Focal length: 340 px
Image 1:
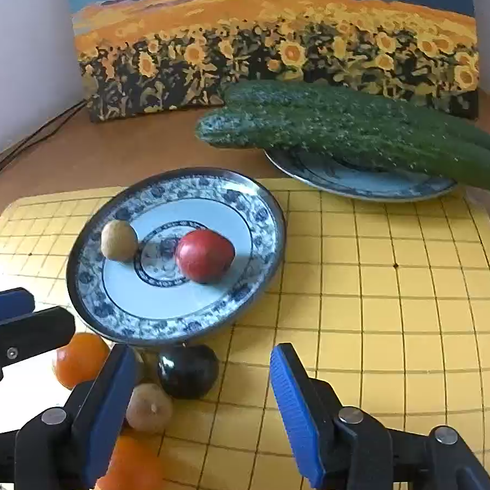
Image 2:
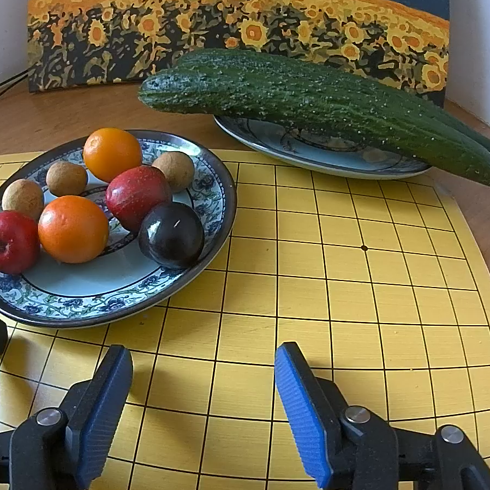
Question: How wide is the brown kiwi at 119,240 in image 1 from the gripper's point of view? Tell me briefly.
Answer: Approximately 2.5 cm.

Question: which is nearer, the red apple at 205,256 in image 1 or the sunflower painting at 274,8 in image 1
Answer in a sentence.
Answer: The red apple is nearer the lens.

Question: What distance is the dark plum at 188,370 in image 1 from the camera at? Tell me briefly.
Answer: Around 15.1 cm.

